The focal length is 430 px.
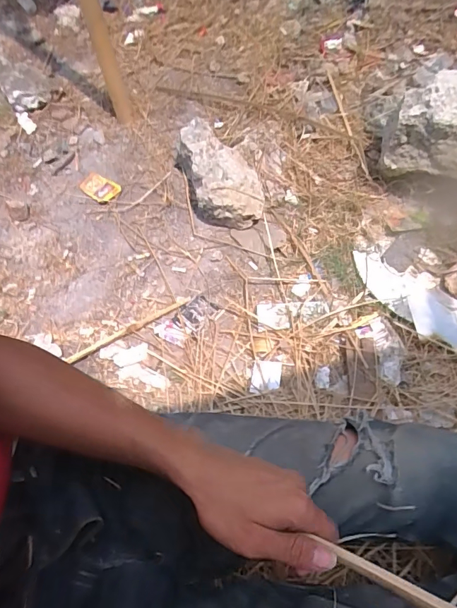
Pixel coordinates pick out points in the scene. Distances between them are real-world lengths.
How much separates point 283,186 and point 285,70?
1.471ft

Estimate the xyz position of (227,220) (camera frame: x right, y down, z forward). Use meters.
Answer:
(-0.002, -0.199, 1.010)

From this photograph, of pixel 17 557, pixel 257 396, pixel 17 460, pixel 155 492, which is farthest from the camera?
pixel 257 396

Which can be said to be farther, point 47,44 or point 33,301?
point 47,44

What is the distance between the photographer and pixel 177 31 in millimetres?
1387

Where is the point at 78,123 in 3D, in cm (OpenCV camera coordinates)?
(-41.4, -49.9, 116.9)

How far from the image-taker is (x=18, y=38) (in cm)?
133.9

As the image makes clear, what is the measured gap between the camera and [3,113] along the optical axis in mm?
1213

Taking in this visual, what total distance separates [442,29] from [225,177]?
899mm

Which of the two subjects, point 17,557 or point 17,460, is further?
point 17,460

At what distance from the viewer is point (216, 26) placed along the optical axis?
1.42 metres

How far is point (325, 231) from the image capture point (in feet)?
3.25

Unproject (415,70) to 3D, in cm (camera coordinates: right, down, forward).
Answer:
(54.3, -68.0, 122.3)

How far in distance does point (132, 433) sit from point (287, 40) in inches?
53.03

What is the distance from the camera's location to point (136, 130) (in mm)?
1154

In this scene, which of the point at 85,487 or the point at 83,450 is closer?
the point at 83,450

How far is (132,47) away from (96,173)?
43.7cm

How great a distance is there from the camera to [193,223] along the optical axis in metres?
1.05

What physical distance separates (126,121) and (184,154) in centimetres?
25.2

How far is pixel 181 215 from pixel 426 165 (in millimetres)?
575

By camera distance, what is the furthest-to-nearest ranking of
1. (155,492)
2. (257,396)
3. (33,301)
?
1. (33,301)
2. (257,396)
3. (155,492)

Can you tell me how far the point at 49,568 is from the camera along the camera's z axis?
0.37 m

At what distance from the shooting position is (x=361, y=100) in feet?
3.83
